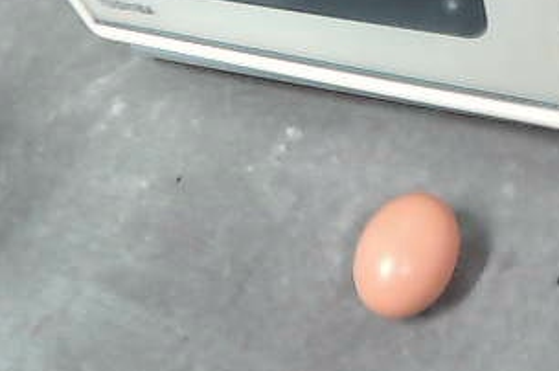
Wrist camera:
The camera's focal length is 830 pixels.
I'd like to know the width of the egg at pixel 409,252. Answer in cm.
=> 4.4 cm
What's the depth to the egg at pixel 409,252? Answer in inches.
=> 13.6 in
